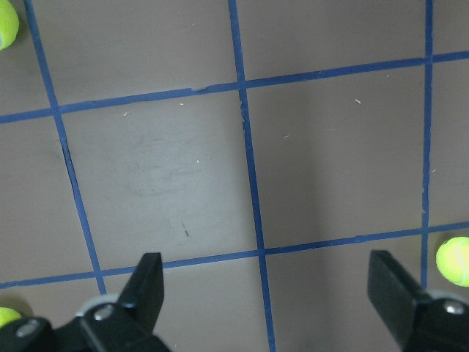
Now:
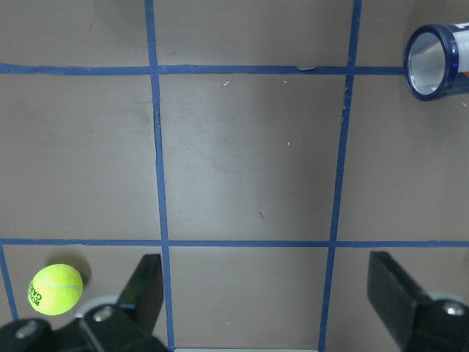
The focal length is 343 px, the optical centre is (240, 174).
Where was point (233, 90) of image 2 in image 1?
[134, 119]
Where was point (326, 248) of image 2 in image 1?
[256, 258]
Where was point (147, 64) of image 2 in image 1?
[48, 106]
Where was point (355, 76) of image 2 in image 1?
[248, 90]
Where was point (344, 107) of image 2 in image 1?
[243, 120]
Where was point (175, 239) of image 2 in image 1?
[107, 268]
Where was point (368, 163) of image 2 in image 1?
[278, 170]
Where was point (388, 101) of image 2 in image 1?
[283, 109]
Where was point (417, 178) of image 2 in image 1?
[329, 178]
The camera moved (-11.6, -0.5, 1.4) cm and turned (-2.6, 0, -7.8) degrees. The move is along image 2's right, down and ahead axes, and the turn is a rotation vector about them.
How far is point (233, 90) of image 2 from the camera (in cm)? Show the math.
Same point in image 1: (134, 119)
Lens distortion: small
Corrected for the turn = (134, 119) rotated by (2.6, 0, 7.8) degrees = (143, 89)
Parallax in x = 143 - 233 = -90 px
Pixels from centre = 143 - 240 = -97 px
Depth = (focal length × move right - pixels from centre × move ahead) / parallax = (343 × (-11.6) - (-97) × 1.4) / (-90) = (-3978.8 - (-135.8)) / (-90) = -3843 / (-90) = 42.7 cm
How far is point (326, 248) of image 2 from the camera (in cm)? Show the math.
Same point in image 1: (256, 258)
Lens distortion: small
Corrected for the turn = (256, 258) rotated by (2.6, 0, 7.8) degrees = (245, 243)
Parallax in x = 245 - 326 = -81 px
Pixels from centre = 245 - 240 = 5 px
Depth = (focal length × move right - pixels from centre × move ahead) / parallax = (343 × (-11.6) - 5 × 1.4) / (-81) = (-3978.8 - 7) / (-81) = -3985.8 / (-81) = 49.2 cm
